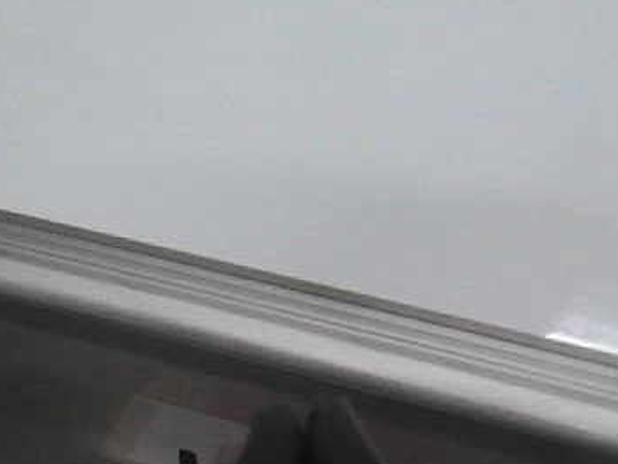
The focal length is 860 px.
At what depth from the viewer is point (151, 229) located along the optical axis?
0.694ft

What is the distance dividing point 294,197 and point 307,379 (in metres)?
0.043

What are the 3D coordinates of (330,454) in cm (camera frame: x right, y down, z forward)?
(0.2, 2.5, 9.6)

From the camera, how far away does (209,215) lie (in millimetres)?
210

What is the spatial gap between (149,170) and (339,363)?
0.217 feet

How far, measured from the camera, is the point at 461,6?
20.2cm

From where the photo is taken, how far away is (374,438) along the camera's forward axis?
21.6 centimetres

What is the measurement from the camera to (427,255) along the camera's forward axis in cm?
20.1

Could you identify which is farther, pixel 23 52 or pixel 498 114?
pixel 23 52

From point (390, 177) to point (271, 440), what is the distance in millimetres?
112

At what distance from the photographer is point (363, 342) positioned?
0.199 meters

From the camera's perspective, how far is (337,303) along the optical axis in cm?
20.2

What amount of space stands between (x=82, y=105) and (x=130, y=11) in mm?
26

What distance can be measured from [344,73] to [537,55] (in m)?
0.044

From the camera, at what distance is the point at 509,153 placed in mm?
198

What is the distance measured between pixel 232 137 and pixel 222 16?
30mm

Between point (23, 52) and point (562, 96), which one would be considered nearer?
point (562, 96)

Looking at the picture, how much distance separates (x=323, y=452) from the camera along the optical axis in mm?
97

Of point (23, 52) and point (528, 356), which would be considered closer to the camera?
point (528, 356)

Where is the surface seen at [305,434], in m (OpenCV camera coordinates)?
(0.000, 0.024, 0.101)

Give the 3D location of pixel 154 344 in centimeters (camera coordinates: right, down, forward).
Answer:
(-3.8, 2.7, 21.2)
